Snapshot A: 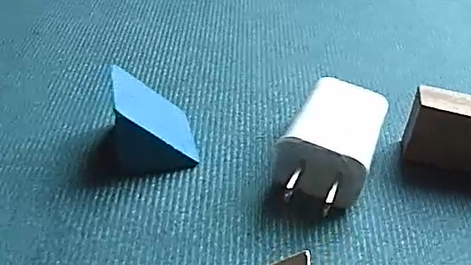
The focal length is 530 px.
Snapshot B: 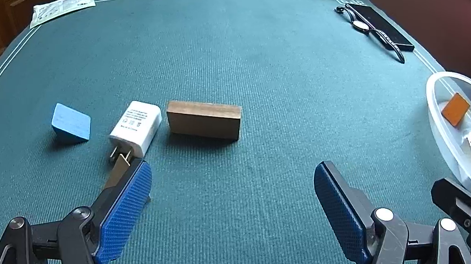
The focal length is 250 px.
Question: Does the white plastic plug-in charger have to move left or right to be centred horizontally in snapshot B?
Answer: right

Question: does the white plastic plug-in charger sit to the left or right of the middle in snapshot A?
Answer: right

